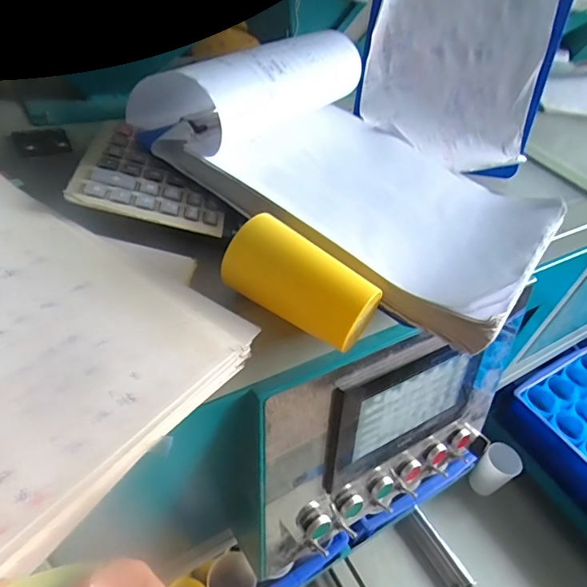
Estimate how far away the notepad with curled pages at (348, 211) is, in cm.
41.1
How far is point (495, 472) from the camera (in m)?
0.82
